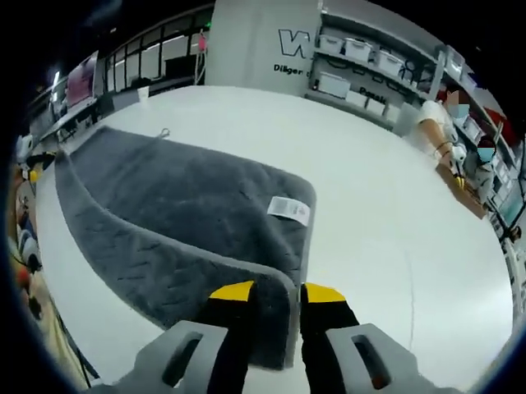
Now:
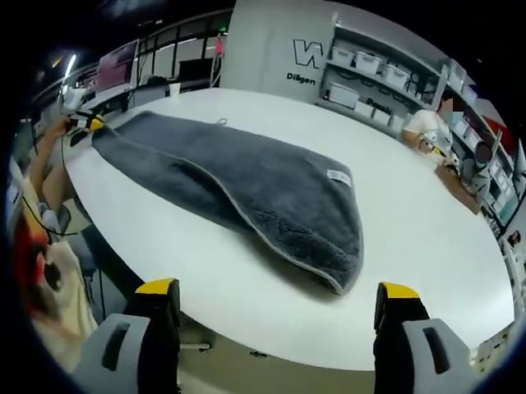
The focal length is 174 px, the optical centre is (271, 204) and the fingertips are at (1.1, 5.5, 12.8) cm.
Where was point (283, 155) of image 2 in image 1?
[214, 180]
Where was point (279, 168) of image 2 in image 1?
[197, 204]
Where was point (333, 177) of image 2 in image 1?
[276, 213]
